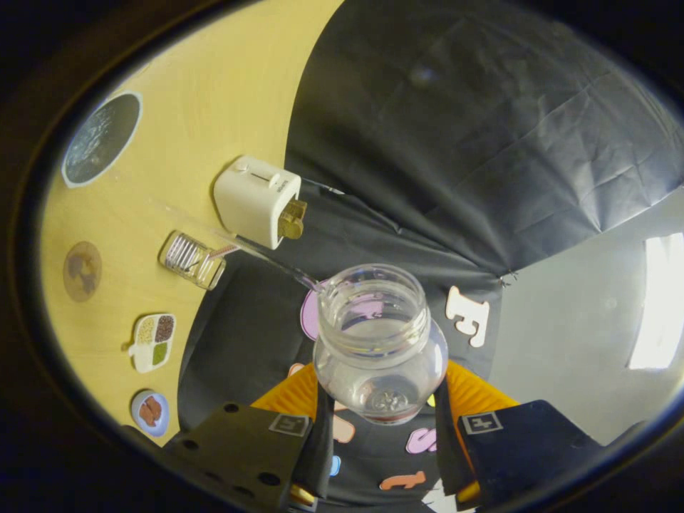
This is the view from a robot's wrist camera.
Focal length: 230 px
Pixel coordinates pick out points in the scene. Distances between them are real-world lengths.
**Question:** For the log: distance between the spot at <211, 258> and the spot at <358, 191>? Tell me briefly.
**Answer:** It's about 711 mm.

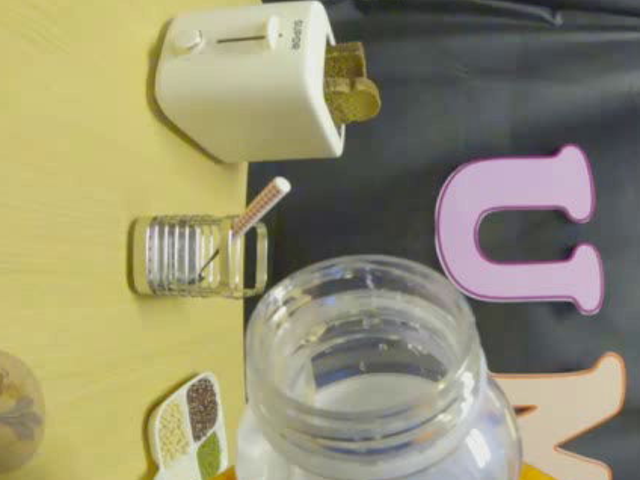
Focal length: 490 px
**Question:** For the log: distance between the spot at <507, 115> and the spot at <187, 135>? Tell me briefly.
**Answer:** It's about 598 mm.

